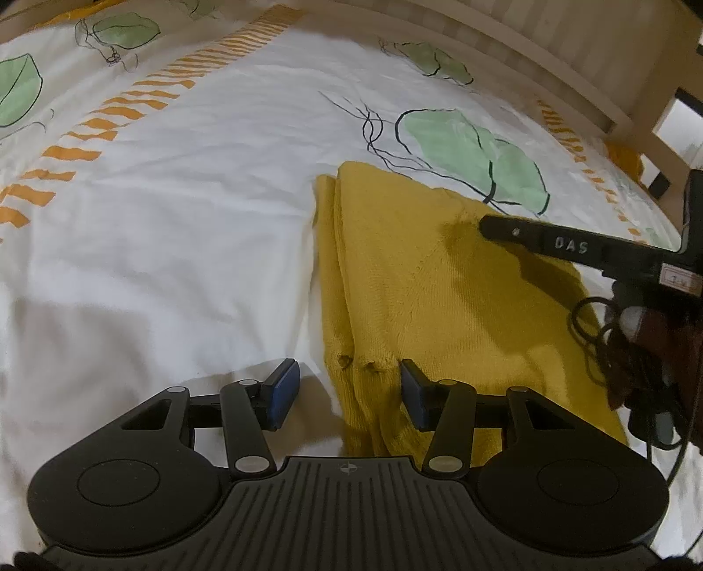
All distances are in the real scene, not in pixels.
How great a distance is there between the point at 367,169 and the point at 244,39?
510 millimetres

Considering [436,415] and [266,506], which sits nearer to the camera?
[266,506]

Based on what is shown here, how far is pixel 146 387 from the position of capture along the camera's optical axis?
11.9 centimetres

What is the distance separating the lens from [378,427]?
0.136 metres

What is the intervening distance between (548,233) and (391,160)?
19.9cm

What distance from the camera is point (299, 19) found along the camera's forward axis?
1.998 ft

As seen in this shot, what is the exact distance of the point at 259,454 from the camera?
65mm

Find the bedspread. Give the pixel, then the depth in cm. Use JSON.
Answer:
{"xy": [175, 220], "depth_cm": 18.0}

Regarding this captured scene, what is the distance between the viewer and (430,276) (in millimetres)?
182

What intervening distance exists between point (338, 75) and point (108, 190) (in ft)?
1.360

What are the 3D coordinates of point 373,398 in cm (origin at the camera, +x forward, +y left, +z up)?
(13.9, -1.2, -4.6)

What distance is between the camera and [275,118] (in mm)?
300

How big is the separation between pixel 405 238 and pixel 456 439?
5.65 inches

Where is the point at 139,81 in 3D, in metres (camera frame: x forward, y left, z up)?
(0.297, 0.273, 0.282)

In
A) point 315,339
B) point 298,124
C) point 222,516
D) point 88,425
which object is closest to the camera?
point 222,516

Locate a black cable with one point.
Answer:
[588,325]

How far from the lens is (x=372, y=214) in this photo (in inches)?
7.93

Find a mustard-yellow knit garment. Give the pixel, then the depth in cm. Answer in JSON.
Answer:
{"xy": [422, 281], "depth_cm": 17.8}

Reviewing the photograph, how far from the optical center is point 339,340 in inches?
6.10

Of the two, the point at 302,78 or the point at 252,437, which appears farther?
the point at 302,78
